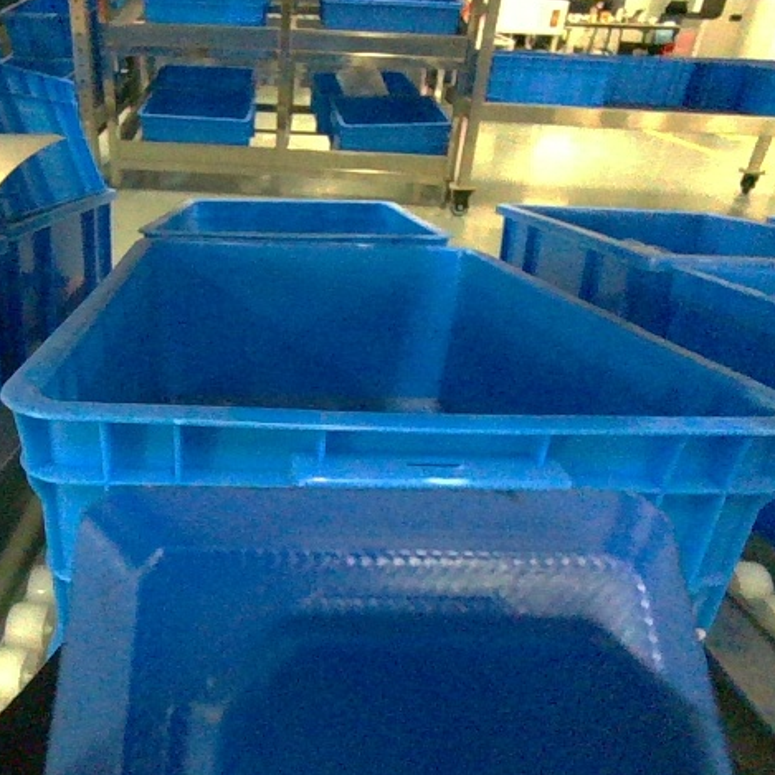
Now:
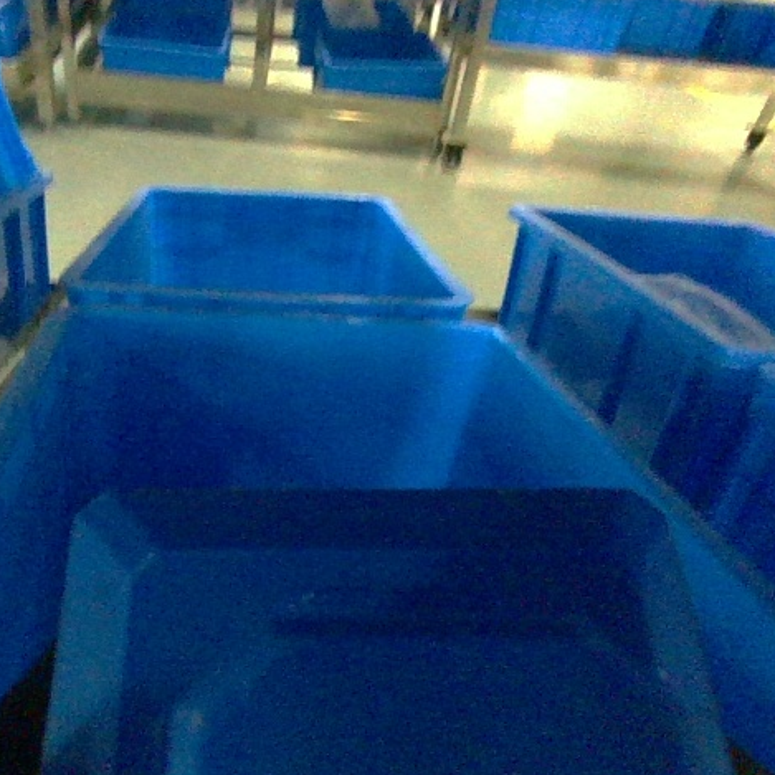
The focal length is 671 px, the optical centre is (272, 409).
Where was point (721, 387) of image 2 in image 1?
[649, 288]
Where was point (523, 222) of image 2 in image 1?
[506, 213]
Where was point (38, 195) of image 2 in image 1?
[106, 203]
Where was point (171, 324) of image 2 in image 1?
[225, 250]
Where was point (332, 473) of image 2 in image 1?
[350, 373]
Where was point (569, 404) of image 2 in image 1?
[516, 271]
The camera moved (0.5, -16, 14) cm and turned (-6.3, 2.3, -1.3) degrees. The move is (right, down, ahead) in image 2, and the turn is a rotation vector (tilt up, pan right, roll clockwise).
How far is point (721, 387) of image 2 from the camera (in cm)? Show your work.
In image 1: (649, 288)
Lens distortion: small
Corrected for the turn = (649, 288) rotated by (6.3, -2.3, 1.3) degrees = (627, 222)
Parallax in y = 222 - 387 = -165 px
Pixels from centre = 222 - 409 = -187 px
Depth = (focal length * move down - pixels from centre * move ahead) / parallax = (671 * (-16) - (-187) * 14) / (-165) = (-10736 - (-2618)) / (-165) = -8118 / (-165) = 49.2 cm
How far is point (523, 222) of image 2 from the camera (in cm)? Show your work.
In image 1: (506, 213)
Lens distortion: small
Corrected for the turn = (506, 213) rotated by (6.3, -2.3, 1.3) degrees = (490, 139)
Parallax in y = 139 - 222 = -83 px
Pixels from centre = 139 - 409 = -270 px
Depth = (focal length * move down - pixels from centre * move ahead) / parallax = (671 * (-16) - (-270) * 14) / (-83) = (-10736 - (-3780)) / (-83) = -6956 / (-83) = 83.8 cm
